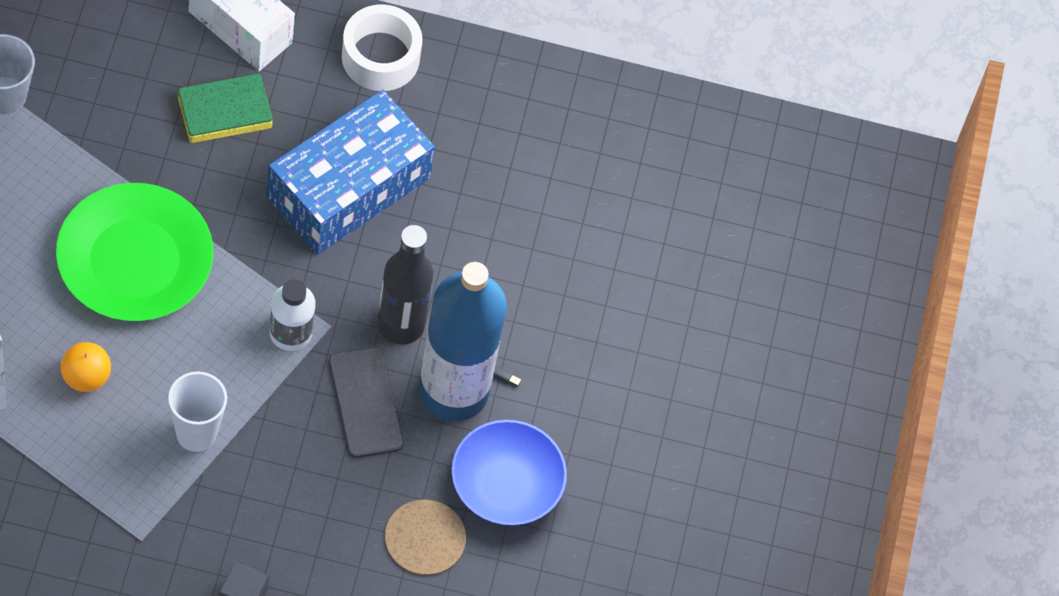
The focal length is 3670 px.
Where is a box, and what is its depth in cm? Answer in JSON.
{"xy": [349, 172], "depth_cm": 459.1}
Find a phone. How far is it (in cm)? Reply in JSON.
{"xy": [366, 402], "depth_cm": 453.2}
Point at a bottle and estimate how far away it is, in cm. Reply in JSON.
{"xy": [406, 290], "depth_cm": 445.6}
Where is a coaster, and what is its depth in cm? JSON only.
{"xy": [425, 537], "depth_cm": 446.1}
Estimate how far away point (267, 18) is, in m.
4.694
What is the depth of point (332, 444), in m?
4.510
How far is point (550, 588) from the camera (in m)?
4.451
